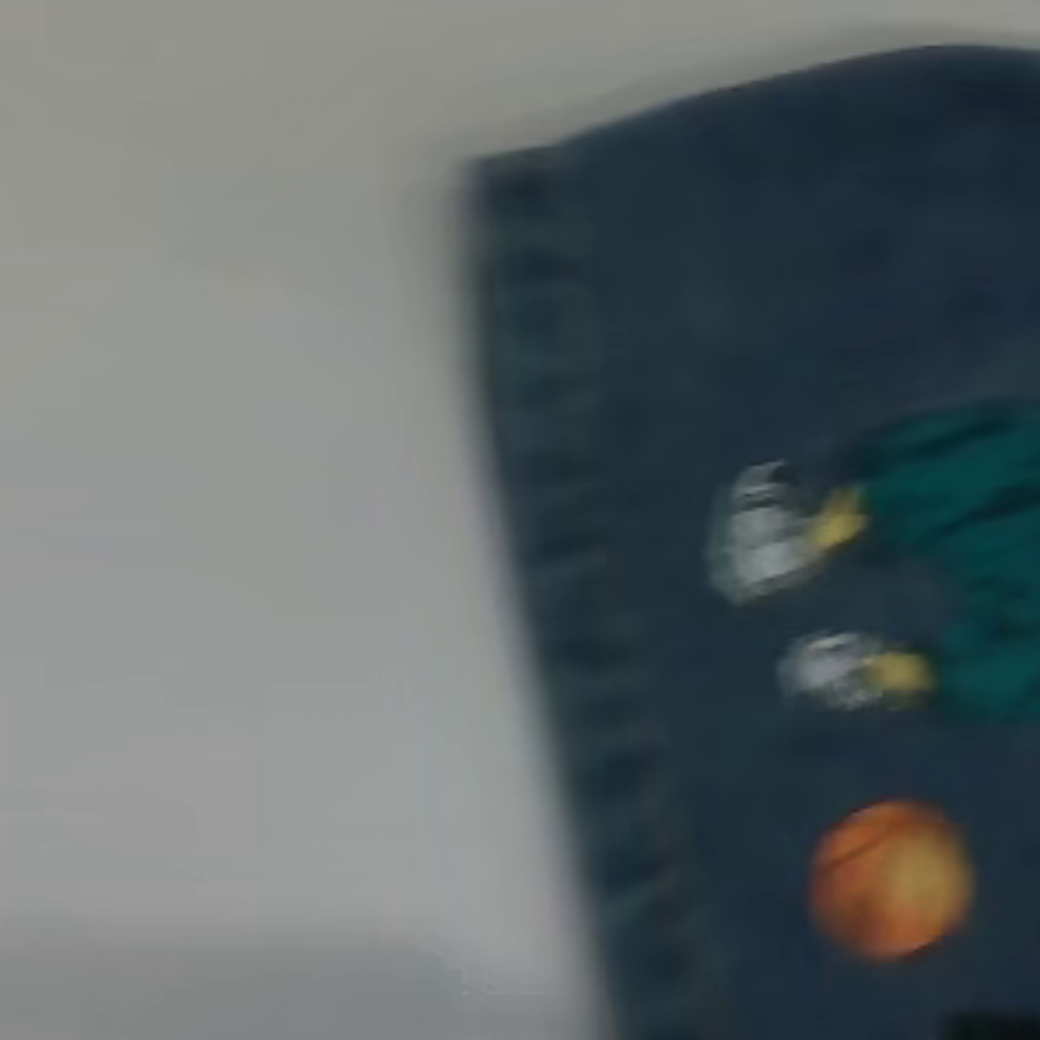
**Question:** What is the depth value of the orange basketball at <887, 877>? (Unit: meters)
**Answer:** 0.366 meters

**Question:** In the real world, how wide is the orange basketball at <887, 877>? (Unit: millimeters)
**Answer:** 28 millimeters

